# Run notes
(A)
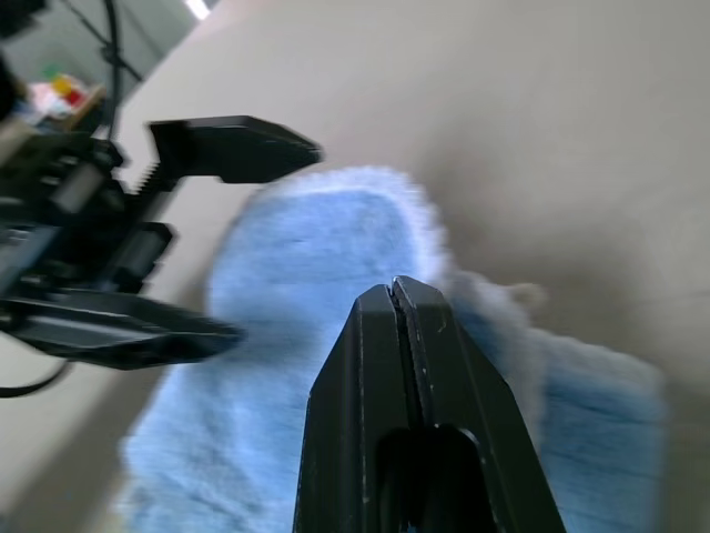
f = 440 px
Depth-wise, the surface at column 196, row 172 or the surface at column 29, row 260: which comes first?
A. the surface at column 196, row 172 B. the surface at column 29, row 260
B
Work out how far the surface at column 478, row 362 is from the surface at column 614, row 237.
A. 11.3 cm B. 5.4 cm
A
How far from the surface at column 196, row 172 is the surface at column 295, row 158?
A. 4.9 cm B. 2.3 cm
A
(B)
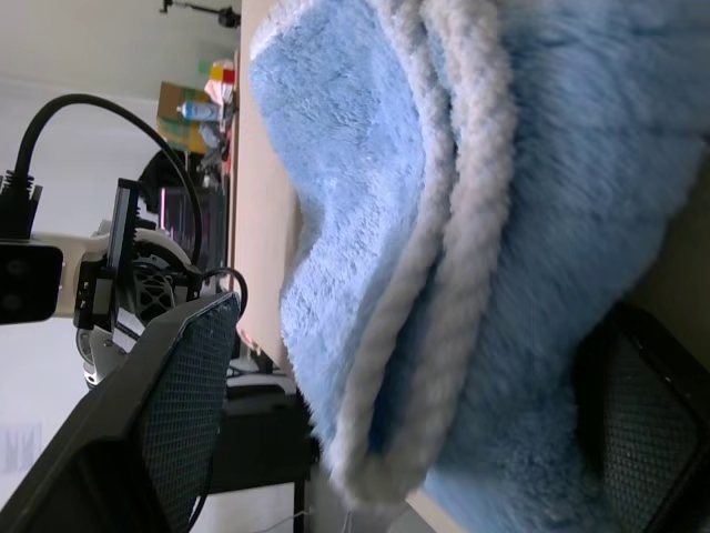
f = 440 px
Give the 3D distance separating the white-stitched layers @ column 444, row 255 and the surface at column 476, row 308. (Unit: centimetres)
0.9 cm.
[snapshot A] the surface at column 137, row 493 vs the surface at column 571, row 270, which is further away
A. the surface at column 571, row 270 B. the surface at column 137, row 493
A
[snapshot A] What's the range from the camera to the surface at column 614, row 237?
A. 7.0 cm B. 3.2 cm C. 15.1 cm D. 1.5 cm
C
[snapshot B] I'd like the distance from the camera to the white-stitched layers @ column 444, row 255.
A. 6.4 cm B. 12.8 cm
A
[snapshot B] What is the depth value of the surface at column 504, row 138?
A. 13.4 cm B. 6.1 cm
B
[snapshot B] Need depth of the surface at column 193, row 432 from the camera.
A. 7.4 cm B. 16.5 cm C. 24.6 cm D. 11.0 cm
A
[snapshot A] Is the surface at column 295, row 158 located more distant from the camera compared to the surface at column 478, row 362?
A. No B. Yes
B
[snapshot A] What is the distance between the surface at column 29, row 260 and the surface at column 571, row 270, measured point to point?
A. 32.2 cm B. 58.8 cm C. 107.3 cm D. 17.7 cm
D
